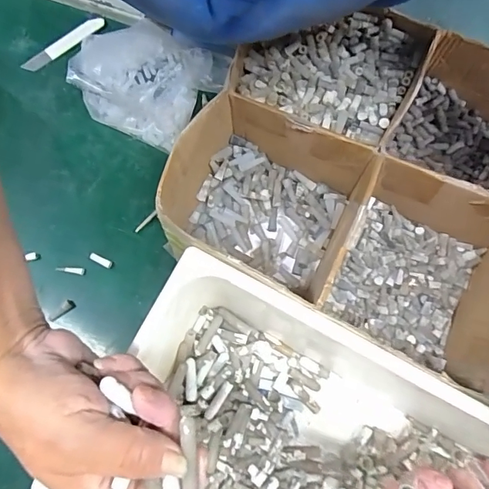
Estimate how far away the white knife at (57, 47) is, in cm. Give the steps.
Edge pixels: (25, 70), (104, 18)
Physical span across the line of sight ≈ 11.2 cm
Span in the image = √((104 − 25)² + (70 − 18)²) = 95 px
Focal length ≈ 450 px
Depth = focal length × physical span ÷ span in the image = 450 × 11.2 ÷ 95 = 53.1 cm
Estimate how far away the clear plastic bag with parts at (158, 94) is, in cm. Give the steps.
Edge pixels: (69, 59), (192, 115)
Physical span across the line of sight ≈ 14.8 cm
Span in the image = √((192 − 69)² + (115 − 59)²) = 135 px
Depth = focal length × physical span ÷ span in the image = 450 × 14.8 ÷ 135 = 49.3 cm
